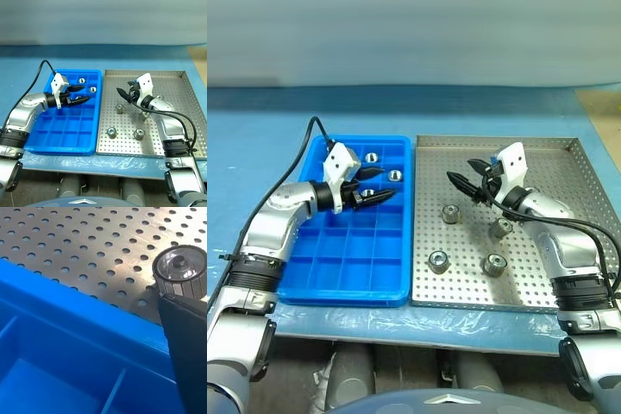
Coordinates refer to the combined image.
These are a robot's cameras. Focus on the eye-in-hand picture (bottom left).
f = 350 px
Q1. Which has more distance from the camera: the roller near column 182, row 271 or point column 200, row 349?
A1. the roller near column 182, row 271

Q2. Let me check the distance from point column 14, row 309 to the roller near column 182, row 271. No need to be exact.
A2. approx. 12cm

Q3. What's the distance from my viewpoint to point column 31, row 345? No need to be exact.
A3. approx. 18cm

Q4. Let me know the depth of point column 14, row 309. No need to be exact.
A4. approx. 16cm

